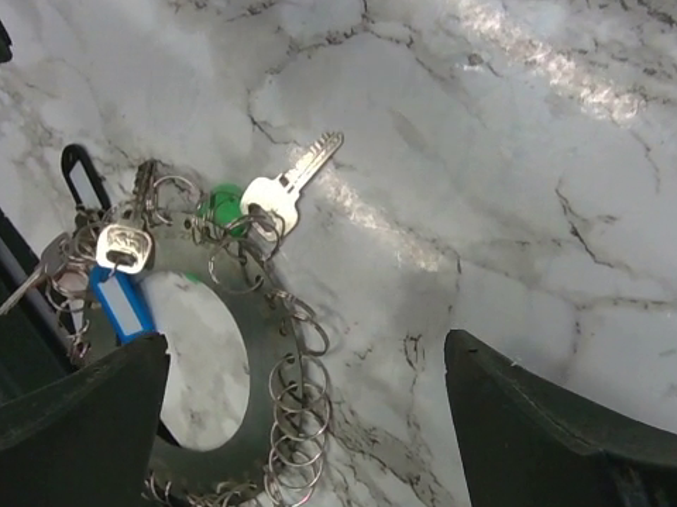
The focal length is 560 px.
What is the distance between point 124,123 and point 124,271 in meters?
0.074

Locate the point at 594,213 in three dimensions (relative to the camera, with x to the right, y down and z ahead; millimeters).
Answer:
(78, -12, 169)

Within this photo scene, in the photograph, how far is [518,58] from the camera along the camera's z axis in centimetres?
17.7

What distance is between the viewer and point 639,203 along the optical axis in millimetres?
163

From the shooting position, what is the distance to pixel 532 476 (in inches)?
3.36

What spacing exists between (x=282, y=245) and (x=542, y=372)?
0.357 feet

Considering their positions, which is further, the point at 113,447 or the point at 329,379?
the point at 329,379

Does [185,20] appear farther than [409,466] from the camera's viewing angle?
Yes

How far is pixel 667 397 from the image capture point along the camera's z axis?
162mm

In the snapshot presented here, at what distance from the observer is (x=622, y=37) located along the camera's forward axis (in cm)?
16.3

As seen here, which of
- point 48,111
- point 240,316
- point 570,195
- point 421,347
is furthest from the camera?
point 48,111

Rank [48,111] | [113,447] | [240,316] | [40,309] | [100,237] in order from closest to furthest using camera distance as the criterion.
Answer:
[113,447]
[240,316]
[100,237]
[48,111]
[40,309]

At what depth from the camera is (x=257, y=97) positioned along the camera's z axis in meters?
0.228

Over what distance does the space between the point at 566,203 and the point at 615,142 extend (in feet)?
0.072

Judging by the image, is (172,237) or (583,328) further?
(172,237)

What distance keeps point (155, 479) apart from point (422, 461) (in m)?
0.147

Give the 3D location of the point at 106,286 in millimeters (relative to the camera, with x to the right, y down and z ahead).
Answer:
(-112, 16, 265)

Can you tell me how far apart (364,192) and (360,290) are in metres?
0.037

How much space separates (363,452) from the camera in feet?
0.702

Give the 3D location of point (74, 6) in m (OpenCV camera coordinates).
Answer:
(-0.135, -0.127, 0.281)

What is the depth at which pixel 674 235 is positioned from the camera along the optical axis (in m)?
0.159

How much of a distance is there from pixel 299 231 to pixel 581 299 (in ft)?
0.349

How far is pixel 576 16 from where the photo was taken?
0.169m
